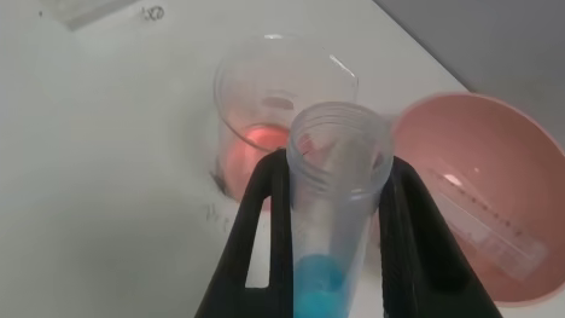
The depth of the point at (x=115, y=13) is 36 centimetres.
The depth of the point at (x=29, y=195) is 28 centimetres.
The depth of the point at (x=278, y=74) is 36 centimetres.
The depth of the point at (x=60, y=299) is 25 centimetres.
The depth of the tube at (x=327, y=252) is 12 centimetres.
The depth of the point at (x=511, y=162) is 29 centimetres.
